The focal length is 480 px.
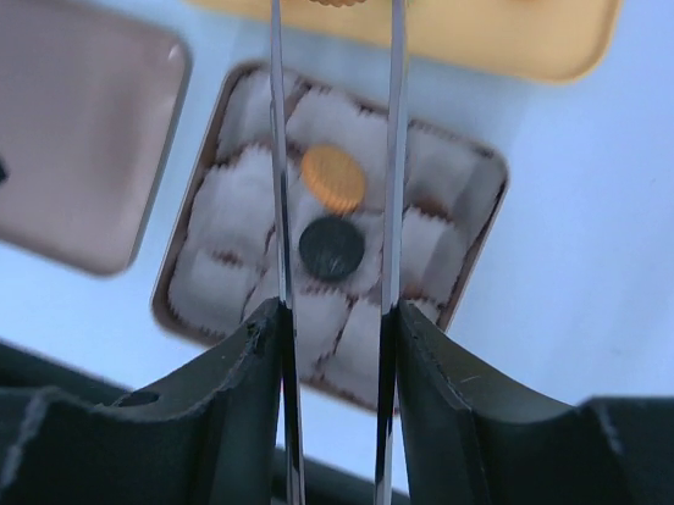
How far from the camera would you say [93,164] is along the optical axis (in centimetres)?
35.4

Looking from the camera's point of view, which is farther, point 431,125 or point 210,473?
point 431,125

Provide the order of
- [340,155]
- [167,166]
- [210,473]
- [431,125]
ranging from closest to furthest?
[210,473], [431,125], [340,155], [167,166]

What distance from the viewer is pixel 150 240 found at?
0.36 metres

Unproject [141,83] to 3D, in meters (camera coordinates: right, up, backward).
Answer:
(-0.141, 0.122, -0.344)

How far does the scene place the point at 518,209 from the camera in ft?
1.10

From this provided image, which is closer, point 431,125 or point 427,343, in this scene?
point 427,343

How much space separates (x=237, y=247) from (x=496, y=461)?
0.965 feet

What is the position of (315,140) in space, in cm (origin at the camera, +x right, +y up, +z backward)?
(-1.5, 7.7, -33.1)

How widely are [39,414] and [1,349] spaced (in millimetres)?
435

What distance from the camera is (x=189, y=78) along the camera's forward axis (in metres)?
0.34

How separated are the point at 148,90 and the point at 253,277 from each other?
15.6cm

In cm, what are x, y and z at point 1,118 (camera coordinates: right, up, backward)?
(-24.9, 9.9, -35.5)

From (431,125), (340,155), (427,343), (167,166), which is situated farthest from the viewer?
(167,166)

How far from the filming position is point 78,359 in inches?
14.83

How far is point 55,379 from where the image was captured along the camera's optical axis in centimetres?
38.6

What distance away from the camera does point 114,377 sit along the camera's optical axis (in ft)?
1.24

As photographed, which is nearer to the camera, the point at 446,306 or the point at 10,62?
the point at 446,306

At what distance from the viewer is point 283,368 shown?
0.451ft

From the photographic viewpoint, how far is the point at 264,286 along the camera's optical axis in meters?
0.33

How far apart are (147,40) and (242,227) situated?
0.491 ft

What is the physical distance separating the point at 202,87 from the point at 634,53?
0.30 metres

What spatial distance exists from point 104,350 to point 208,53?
0.785ft
